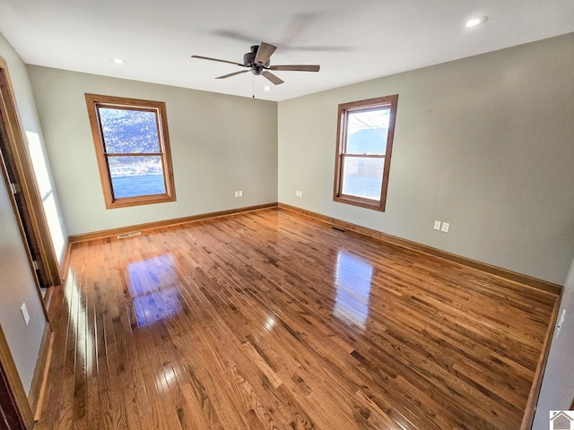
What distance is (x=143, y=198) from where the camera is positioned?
4.12m

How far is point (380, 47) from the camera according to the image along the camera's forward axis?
244 cm

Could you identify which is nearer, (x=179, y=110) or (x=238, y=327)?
(x=238, y=327)

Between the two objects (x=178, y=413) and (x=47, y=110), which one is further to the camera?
(x=47, y=110)

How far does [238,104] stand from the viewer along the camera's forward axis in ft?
15.7

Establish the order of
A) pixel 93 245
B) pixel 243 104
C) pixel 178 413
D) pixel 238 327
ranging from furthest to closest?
pixel 243 104, pixel 93 245, pixel 238 327, pixel 178 413

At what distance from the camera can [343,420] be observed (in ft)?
4.17

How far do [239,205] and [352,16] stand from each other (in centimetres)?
400

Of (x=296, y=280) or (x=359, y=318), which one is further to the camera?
(x=296, y=280)

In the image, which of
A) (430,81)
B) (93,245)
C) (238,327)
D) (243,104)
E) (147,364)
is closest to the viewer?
(147,364)

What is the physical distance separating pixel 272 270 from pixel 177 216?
2.61 metres

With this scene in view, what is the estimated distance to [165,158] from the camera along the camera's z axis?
4.15m

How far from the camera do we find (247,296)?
2.34 m

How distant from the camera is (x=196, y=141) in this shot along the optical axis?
4418 mm

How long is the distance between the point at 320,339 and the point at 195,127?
4.09 meters

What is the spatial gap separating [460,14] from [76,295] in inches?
163

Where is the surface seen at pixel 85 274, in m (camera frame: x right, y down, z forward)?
(-2.30, 0.68, 2.73)

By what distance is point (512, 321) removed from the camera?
2049mm

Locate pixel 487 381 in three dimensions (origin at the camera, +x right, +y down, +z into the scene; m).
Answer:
(1.26, 1.05, 1.50)

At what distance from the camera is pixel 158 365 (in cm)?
158

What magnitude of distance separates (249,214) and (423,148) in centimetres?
347

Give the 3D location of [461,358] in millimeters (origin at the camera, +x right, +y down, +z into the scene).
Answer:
(1222, 1008, 1670)

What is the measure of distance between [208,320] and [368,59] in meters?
3.21
